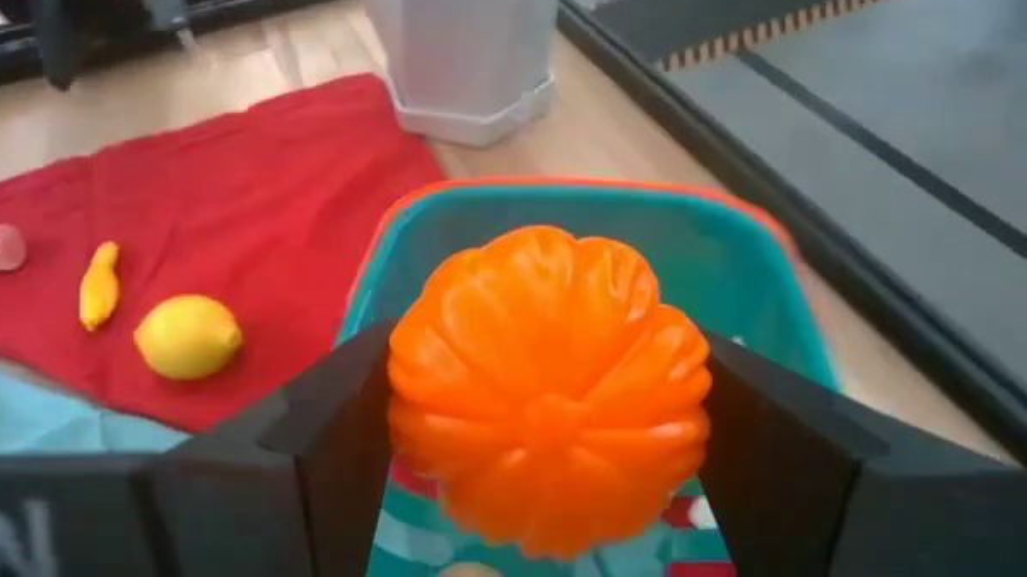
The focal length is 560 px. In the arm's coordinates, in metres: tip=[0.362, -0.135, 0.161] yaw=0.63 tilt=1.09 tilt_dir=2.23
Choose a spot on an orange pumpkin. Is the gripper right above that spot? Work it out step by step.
Orange pumpkin: at (544, 388)
Spot straight below the gripper: (535, 364)
Offset right in the image: about 0.000 m
Offset up in the image: about -0.016 m
Image right, in the arm's axes = (cos(yaw), sin(yaw)) = (cos(0.63), sin(0.63)) = (0.808, 0.589)
Image up, in the arm's axes = (-sin(yaw), cos(yaw)) = (-0.589, 0.808)
Move = offset right * image right + offset up * image up = 0.000 * (0.808, 0.589) + (-0.016) * (-0.589, 0.808) = (0.009, -0.013) m
New position = tip + move = (0.362, -0.135) + (0.009, -0.013) = (0.371, -0.148) m
Length of the move = sqrt(0.009^2 + (-0.013)^2) = 0.016 m
Lined up (within 0.02 m)? 0.016 < 0.02, so yes
